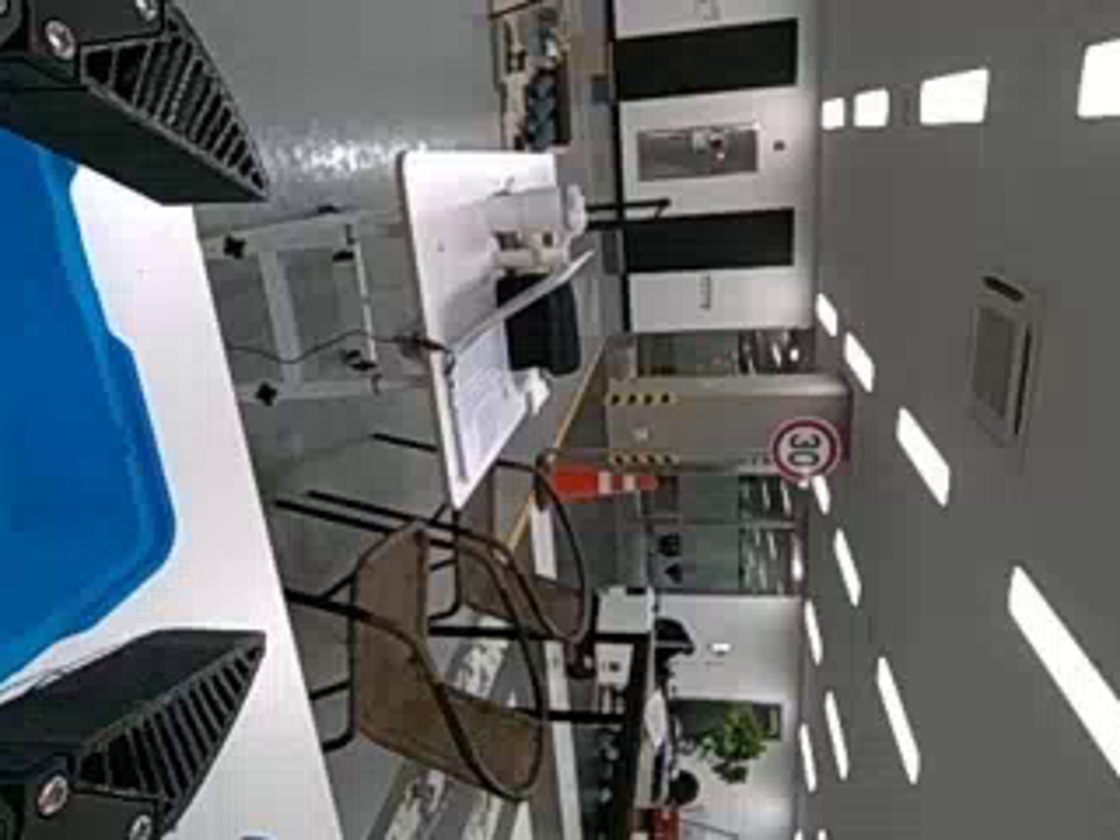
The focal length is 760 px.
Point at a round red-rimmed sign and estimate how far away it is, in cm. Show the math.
Location: (806, 439)
Edge pixels: (771, 449), (841, 449)
Span in pixels = 841 - 771 = 70 px
Actual span ~ 46.4 cm
Depth = focal length * actual span / span in pixels = 760 * 46.4 / 70 = 503.8 cm
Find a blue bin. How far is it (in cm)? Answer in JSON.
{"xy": [40, 498], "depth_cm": 39.7}
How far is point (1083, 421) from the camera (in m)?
3.263
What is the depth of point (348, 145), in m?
2.544
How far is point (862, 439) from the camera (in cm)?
748.7
